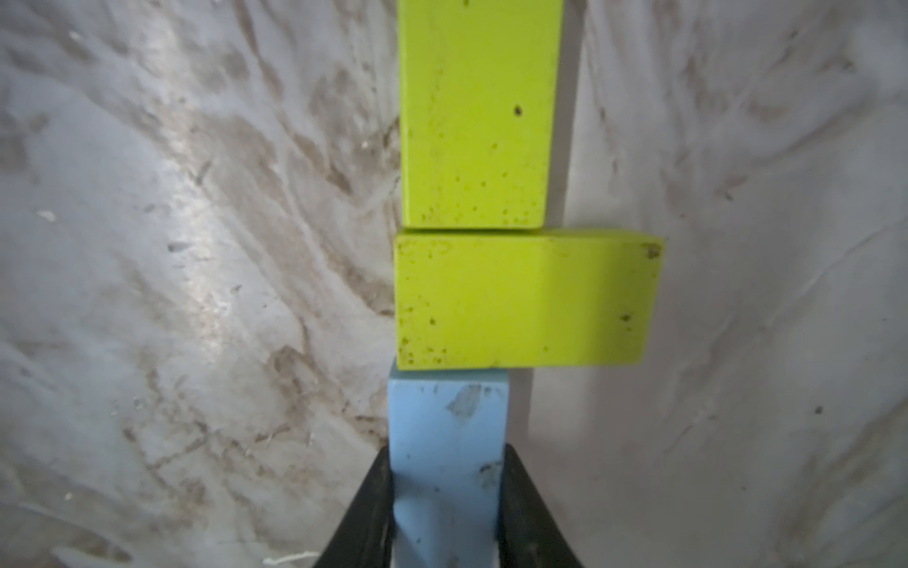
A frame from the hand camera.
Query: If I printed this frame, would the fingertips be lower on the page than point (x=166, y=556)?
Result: No.
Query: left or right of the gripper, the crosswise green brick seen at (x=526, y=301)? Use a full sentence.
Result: Relative to the end effector, the crosswise green brick seen at (x=526, y=301) falls on the right.
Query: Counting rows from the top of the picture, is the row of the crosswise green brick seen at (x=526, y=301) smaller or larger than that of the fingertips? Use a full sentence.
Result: The row number is smaller for the crosswise green brick seen at (x=526, y=301).
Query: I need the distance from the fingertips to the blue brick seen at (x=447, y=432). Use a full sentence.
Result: From the fingertips, the distance to the blue brick seen at (x=447, y=432) comes to 0.025 meters.
